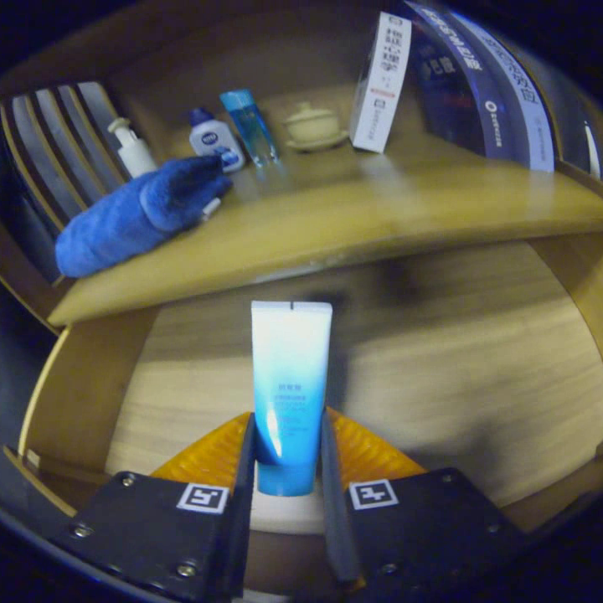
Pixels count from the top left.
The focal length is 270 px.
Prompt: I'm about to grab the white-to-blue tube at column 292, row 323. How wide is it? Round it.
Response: I'd estimate 3 cm.

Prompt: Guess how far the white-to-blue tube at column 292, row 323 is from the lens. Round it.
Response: The white-to-blue tube at column 292, row 323 sits about 12 cm away.

